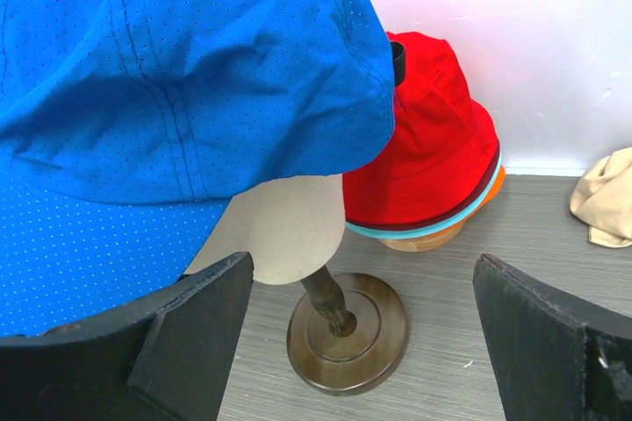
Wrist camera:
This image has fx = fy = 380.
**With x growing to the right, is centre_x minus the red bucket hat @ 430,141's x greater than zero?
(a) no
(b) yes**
(a) no

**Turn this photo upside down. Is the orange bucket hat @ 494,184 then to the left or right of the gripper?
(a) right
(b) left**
(b) left

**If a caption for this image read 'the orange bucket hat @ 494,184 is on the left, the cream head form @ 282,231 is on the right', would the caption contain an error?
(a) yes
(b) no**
(a) yes

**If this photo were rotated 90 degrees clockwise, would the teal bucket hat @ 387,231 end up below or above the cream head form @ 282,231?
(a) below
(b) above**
(a) below

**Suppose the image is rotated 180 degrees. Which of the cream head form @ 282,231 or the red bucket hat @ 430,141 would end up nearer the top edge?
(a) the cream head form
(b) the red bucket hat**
(a) the cream head form

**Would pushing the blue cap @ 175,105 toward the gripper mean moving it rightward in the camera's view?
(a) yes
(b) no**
(a) yes

